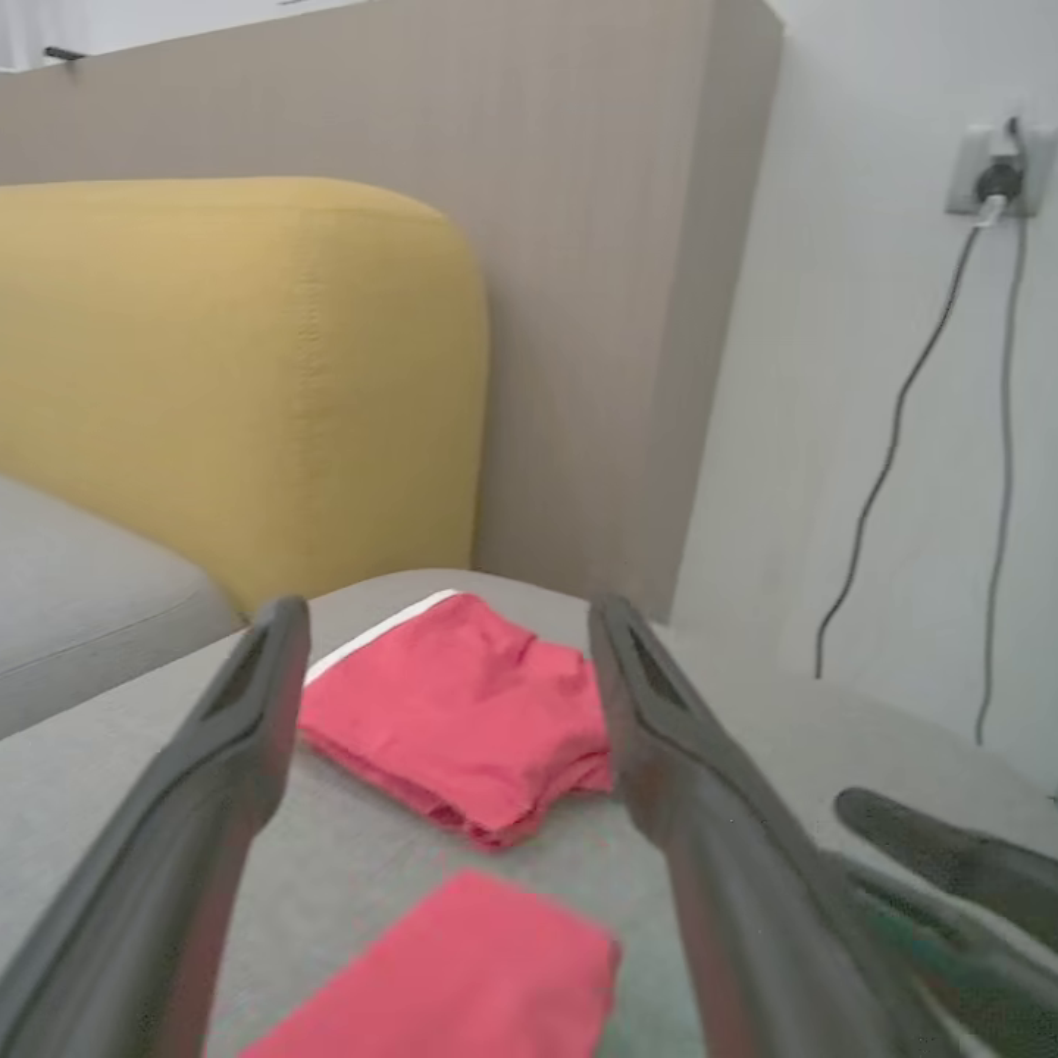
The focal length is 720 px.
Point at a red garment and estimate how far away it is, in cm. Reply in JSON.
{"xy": [451, 707], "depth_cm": 33.4}
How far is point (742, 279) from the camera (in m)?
0.804
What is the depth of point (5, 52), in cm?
139.0
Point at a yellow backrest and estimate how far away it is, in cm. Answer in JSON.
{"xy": [190, 347], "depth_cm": 66.1}
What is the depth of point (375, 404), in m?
0.665
